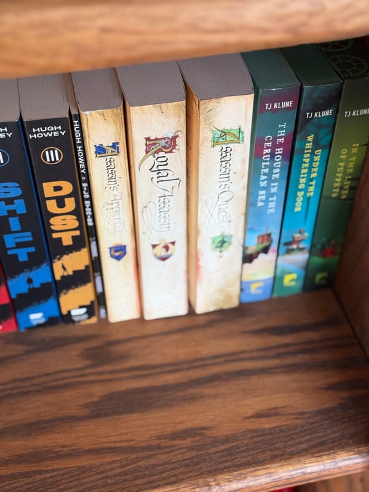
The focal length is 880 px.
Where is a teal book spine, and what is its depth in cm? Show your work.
Position in the image: (267, 168)
Endpoints: (256, 299), (277, 50)
Span in the image = sqrt((277 - 256)^2 + (299 - 50)^2) = 250 px
Physical span: about 22.1 cm
Depth = focal length * physical span / span in the image = 880 * 22.1 / 250 = 77.8 cm
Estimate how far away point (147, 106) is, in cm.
70.5
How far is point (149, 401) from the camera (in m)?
0.819
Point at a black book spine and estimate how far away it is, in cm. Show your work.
Position in the image: (63, 216)
Endpoints: (47, 120), (82, 321)
Span in the image = sqrt((82 - 47)^2 + (321 - 120)^2) = 204 px
Physical span: about 18.0 cm
Depth = focal length * physical span / span in the image = 880 * 18.0 / 204 = 77.6 cm
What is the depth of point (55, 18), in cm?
50.2
